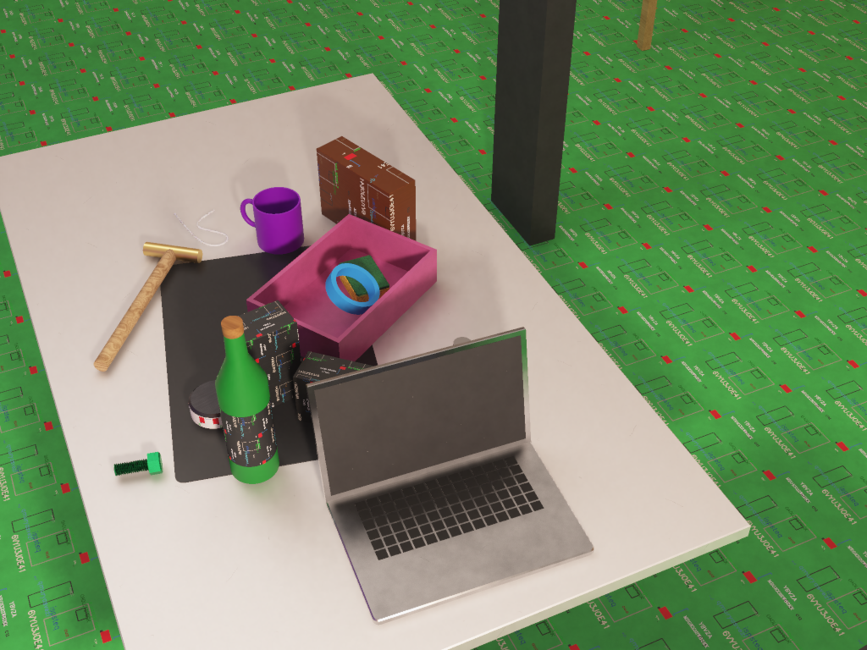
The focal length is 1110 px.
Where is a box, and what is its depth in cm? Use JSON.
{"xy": [365, 188], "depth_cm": 207.7}
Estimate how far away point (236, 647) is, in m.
1.509
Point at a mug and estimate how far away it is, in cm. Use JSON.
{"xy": [273, 226], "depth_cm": 209.9}
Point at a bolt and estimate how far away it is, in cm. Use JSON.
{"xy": [141, 465], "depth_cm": 172.3}
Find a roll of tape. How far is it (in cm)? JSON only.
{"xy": [359, 277], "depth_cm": 199.5}
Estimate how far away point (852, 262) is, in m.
3.108
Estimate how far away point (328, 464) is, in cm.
165.0
